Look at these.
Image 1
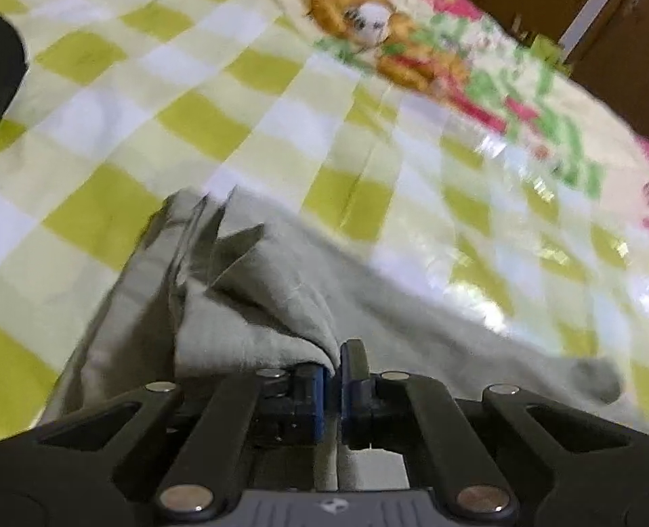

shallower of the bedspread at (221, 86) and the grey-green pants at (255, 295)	The grey-green pants.
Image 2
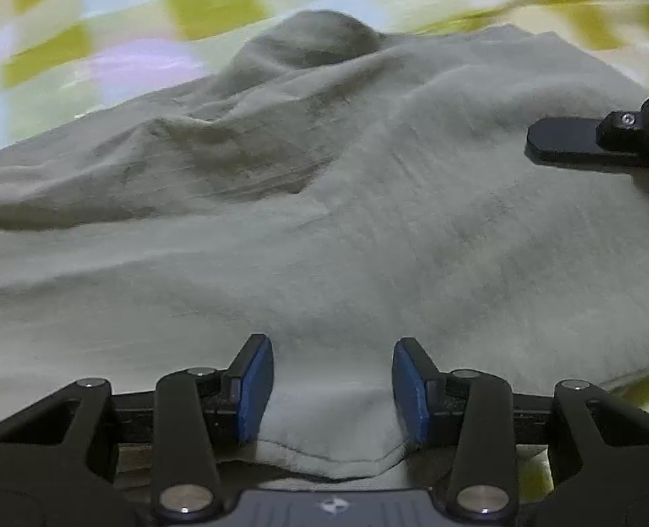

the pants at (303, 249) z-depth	166 mm.
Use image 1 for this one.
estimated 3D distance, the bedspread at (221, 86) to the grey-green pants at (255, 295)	267 mm.
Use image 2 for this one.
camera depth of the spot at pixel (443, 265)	157 mm.
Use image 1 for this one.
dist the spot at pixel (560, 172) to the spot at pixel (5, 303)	630 mm.
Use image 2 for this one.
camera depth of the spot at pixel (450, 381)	105 mm.
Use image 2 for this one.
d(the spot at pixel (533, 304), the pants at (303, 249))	76 mm.
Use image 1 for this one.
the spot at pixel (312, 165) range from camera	355 mm.
